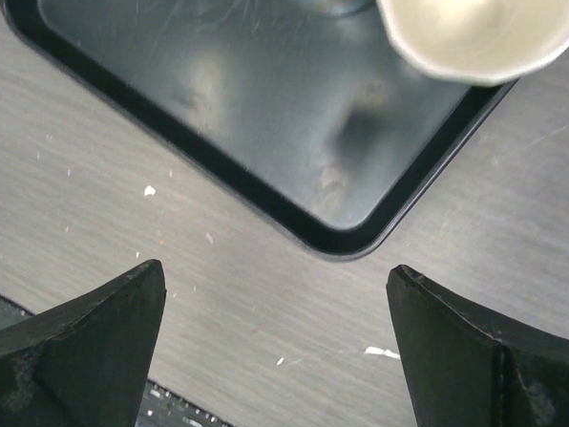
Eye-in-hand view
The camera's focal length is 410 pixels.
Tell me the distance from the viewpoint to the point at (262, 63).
Roughly 29.2 centimeters from the viewpoint.

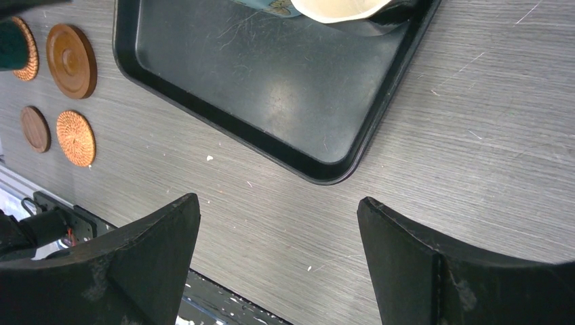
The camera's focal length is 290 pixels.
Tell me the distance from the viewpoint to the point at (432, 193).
Roughly 26.7 centimeters from the viewpoint.

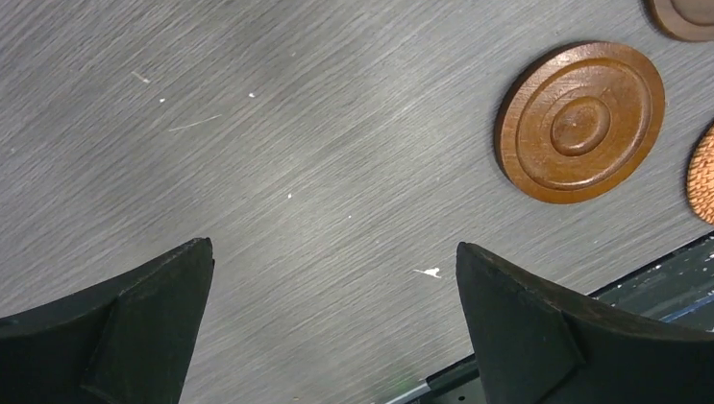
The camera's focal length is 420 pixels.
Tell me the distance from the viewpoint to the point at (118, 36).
Roughly 23.5 centimeters from the viewpoint.

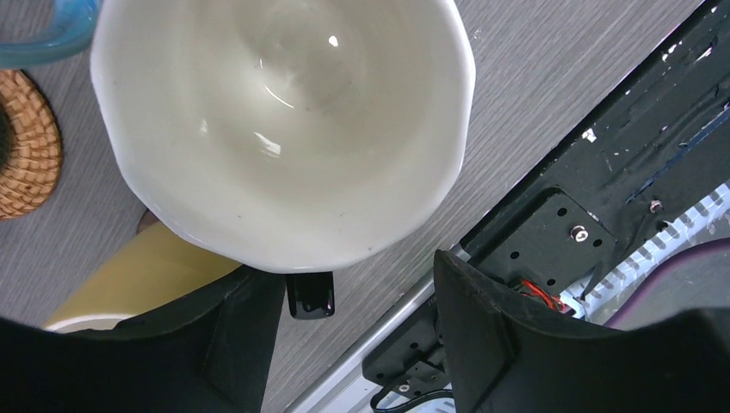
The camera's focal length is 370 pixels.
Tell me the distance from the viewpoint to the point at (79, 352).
Roughly 4.5 centimeters from the viewpoint.

